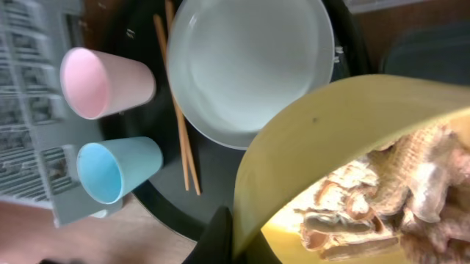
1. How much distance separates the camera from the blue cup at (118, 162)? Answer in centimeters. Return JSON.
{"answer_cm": 26.6}
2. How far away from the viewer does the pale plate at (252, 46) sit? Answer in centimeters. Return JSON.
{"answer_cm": 26.1}
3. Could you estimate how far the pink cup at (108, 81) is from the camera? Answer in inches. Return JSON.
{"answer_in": 9.6}
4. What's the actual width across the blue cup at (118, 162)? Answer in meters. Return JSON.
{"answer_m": 0.068}
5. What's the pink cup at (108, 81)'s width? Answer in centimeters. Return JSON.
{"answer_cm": 7.2}
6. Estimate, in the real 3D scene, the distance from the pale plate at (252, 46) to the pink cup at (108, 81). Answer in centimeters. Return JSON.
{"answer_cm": 15.6}
